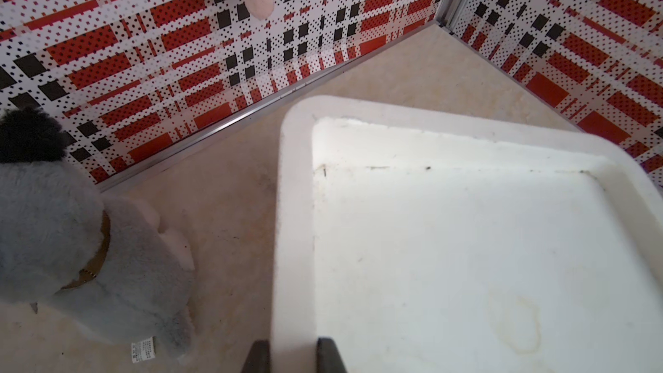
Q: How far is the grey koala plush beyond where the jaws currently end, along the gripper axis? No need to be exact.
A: Estimated 0.10 m.
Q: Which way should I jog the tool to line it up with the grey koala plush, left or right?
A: Hmm, left.
